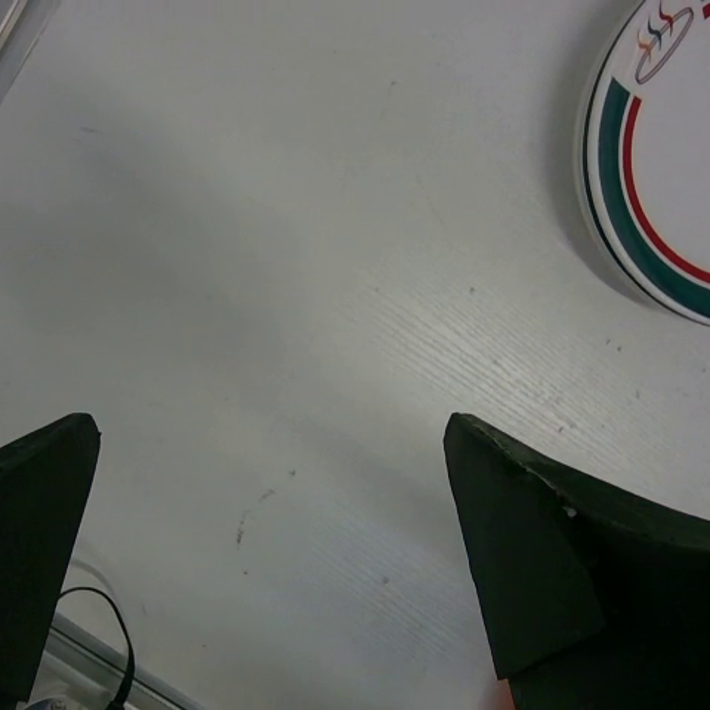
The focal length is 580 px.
How much reach is still needed along the approach axis to get level with the white plate @ [684, 178]? Answer in m. Return JSON.
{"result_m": 0.193}

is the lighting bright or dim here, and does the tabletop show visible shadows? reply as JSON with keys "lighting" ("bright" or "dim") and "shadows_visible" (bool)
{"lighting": "dim", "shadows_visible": true}

distance left right from fingers to the white plate @ [684, 178]? Answer in m. Return JSON. Positive means right.
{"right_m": 0.221}

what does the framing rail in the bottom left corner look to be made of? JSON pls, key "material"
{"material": "metal"}

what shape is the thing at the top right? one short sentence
It looks round, though the frame cuts part of it off.

